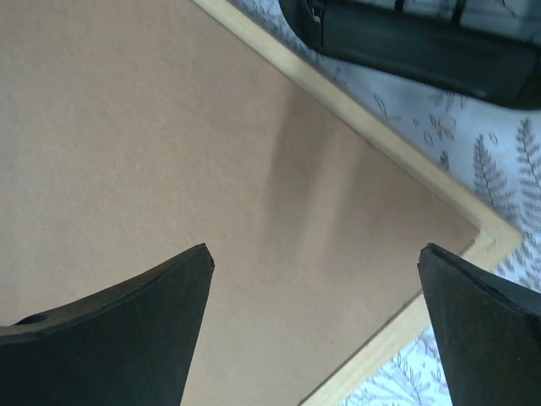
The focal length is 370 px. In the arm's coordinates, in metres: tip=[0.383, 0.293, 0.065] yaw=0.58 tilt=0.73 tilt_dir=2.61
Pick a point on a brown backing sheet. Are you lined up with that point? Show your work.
Brown backing sheet: pixel (144, 147)
Where the gripper would land if lowered vertically: (348, 222)
Offset right in the image ≈ -0.135 m
Offset up in the image ≈ 0.037 m
Image right, in the arm's axes = (cos(yaw), sin(yaw)) = (cos(0.58), sin(0.58)) = (0.836, 0.548)
Image up, in the arm's axes = (-sin(yaw), cos(yaw)) = (-0.548, 0.836)
Move = offset right · image right + offset up · image up = -0.135 · (0.836, 0.548) + 0.037 · (-0.548, 0.836) = (-0.133, -0.043) m
New position = tip + move = (0.383, 0.293) + (-0.133, -0.043) = (0.250, 0.250) m
Length of the move = √((-0.133)² + (-0.043)²) = 0.140 m
Lined up (within 0.02 m)? 0.140 ≥ 0.02, so no
